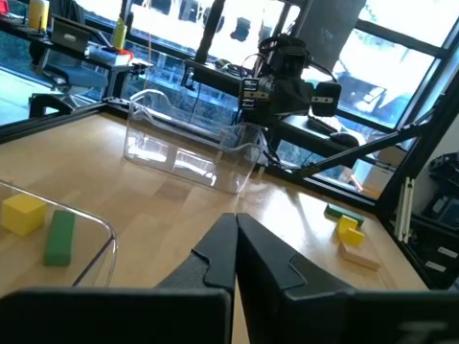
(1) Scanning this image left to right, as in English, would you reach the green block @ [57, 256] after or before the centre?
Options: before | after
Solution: before
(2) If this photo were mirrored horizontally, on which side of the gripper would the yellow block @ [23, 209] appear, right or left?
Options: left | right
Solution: right
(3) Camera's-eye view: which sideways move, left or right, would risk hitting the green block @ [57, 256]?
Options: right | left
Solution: left
